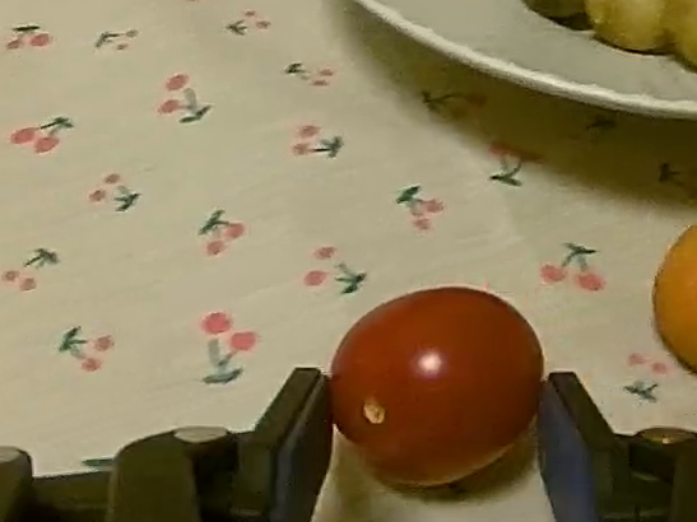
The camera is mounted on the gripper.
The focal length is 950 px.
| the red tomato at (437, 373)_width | 3 cm. |
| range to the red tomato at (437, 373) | 15 cm. |
